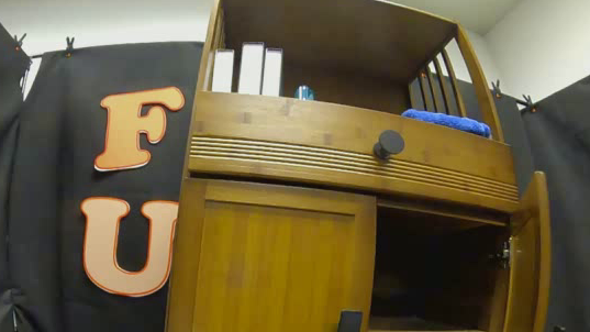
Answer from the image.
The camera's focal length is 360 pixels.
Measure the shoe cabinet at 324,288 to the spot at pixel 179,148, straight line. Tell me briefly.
About 73.8 centimeters.

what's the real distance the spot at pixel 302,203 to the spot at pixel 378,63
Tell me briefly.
Close to 70.1 centimeters.

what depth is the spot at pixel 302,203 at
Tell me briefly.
48.7 centimeters.

